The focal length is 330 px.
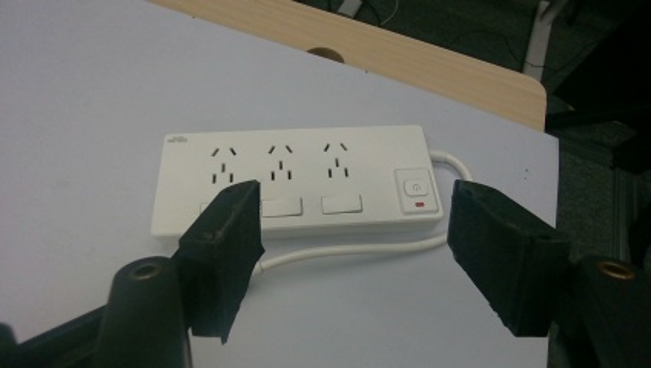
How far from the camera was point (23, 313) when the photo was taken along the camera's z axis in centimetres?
22.6

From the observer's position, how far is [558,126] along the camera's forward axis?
1049mm

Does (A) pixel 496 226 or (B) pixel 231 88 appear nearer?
(A) pixel 496 226

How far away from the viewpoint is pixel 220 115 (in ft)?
1.012

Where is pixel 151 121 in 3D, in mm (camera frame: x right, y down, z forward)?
(-157, -56, 301)

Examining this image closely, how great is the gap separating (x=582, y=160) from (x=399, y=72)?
1.013 m

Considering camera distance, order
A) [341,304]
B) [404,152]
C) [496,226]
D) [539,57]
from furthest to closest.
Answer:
1. [539,57]
2. [404,152]
3. [341,304]
4. [496,226]

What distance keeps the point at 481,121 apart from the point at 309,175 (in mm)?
183

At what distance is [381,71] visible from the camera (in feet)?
1.226

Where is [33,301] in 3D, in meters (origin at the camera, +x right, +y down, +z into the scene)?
(-0.202, 0.082, 0.229)

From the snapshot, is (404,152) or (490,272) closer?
(490,272)

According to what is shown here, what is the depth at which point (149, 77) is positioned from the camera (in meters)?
0.324

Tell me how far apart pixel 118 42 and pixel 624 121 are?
1.392 m

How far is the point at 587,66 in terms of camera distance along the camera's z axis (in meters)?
0.980

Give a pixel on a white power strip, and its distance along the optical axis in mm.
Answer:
(298, 180), 255 mm

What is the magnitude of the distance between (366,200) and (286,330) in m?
0.108

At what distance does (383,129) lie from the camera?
281mm

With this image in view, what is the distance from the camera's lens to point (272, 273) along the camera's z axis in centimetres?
24.7
